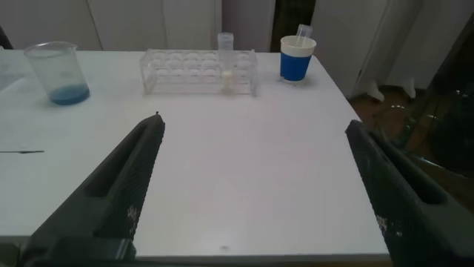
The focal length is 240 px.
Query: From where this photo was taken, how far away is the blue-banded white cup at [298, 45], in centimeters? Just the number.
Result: 55.0
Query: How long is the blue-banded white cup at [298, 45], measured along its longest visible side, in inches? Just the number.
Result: 3.9
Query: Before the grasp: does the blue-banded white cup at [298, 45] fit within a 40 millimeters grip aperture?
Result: no
